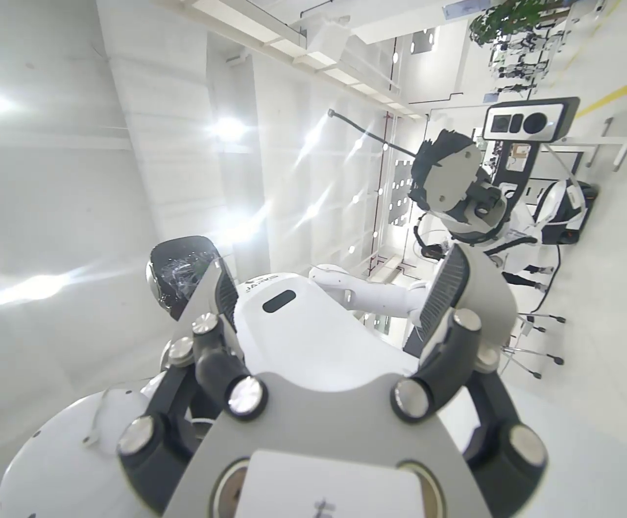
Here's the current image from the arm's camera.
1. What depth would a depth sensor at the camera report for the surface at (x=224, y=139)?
3.01m
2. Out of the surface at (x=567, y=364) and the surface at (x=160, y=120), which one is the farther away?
the surface at (x=160, y=120)
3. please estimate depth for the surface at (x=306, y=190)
4.76m
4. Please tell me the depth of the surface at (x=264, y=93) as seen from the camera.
3.38m
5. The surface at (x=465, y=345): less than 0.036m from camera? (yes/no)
no
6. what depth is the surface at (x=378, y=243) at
7.95m
